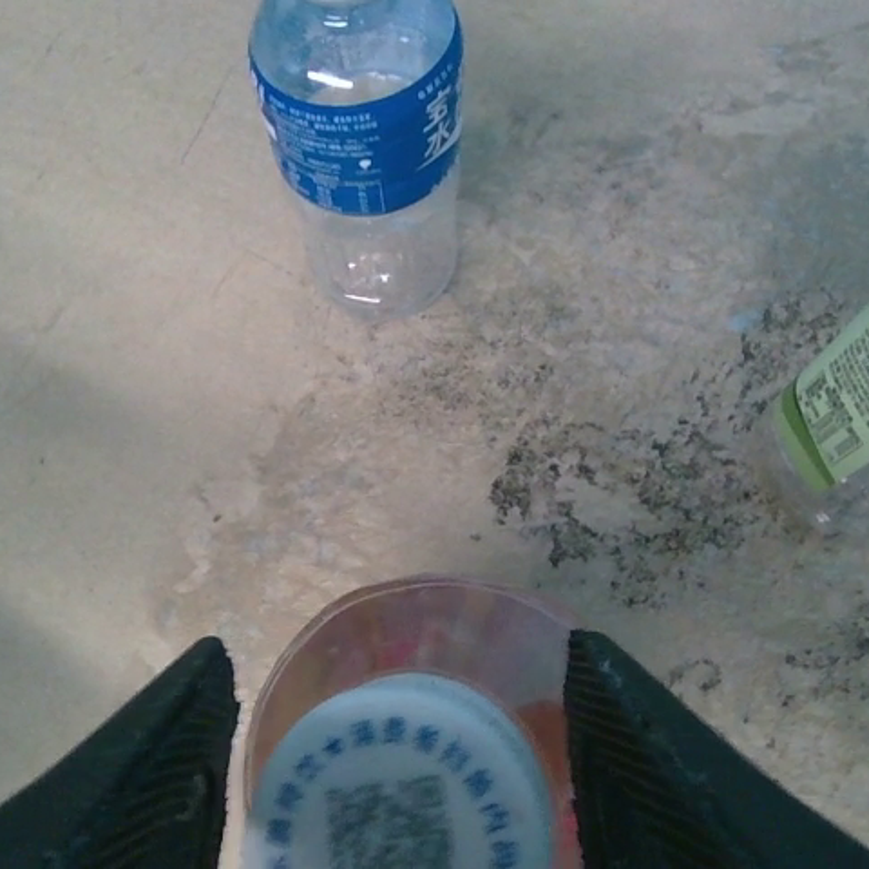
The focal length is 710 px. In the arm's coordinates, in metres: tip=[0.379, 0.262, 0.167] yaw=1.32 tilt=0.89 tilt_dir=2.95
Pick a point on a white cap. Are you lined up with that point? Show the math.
White cap: pixel (393, 784)
Where the gripper would land, going straight down: (400, 672)
Gap right in the picture ≈ -0.001 m
Gap up in the picture ≈ -0.014 m
Picture right, in the arm's axes = (cos(yaw), sin(yaw)) = (cos(1.32), sin(1.32)) = (0.248, 0.969)
Picture up, in the arm's axes = (-sin(yaw), cos(yaw)) = (-0.969, 0.248)
Move = gap right × picture right + gap up × picture up = -0.001 × (0.248, 0.969) + (-0.014) × (-0.969, 0.248) = (0.013, -0.004) m
New position = tip + move = (0.379, 0.262) + (0.013, -0.004) = (0.392, 0.258) m
Length of the move = √(0.013² + (-0.004)²) = 0.014 m
Lined up (within 0.02 m)? 0.014 < 0.02, so yes
